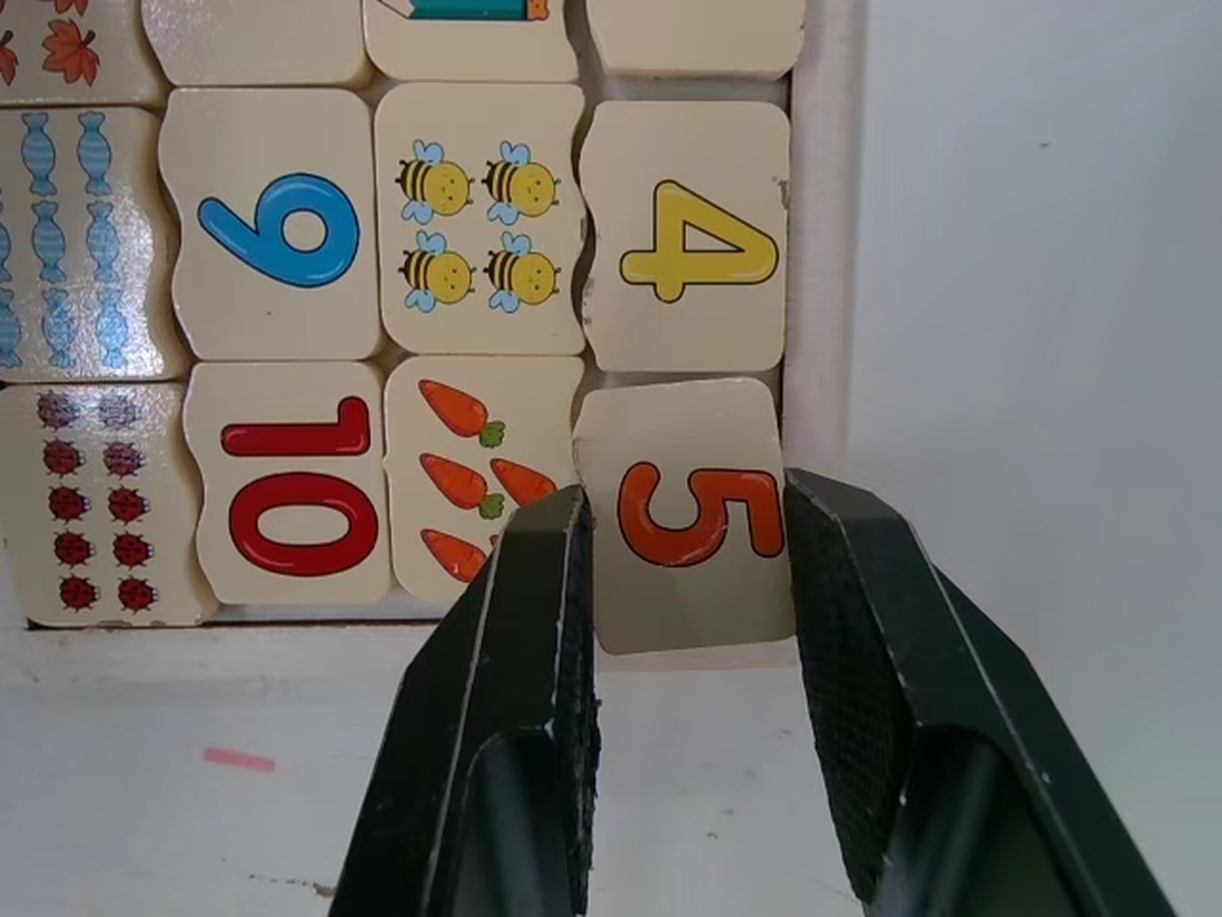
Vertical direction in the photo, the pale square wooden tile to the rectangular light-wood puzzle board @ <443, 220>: up.
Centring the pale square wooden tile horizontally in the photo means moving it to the right.
